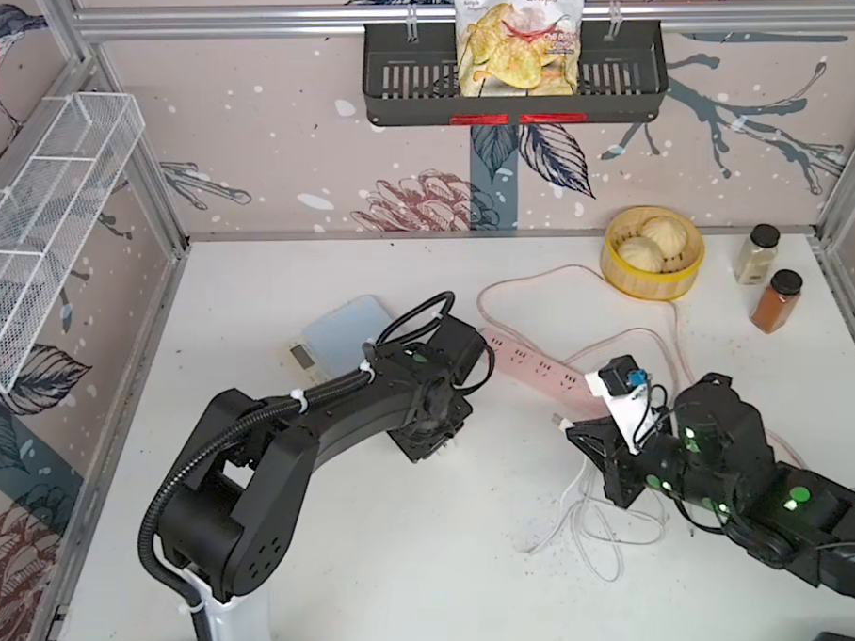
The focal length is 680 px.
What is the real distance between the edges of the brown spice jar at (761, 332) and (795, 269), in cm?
11.4
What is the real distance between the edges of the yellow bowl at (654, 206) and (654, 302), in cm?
17.8
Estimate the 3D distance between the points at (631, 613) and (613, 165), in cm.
71.6
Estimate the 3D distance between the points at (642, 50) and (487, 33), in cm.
22.9
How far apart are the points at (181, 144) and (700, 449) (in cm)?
94.0
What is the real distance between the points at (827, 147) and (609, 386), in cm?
77.7
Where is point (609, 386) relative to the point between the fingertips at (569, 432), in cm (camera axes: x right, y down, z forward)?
2.5, -6.7, -10.3
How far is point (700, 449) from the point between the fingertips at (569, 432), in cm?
19.8
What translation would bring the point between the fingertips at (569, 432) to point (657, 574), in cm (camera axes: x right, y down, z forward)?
12.4, 19.7, 8.6
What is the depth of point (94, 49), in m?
0.969
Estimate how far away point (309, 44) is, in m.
1.011
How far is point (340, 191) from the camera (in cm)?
122.0
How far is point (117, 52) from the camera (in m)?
1.005
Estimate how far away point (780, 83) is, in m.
1.082
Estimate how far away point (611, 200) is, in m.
1.236
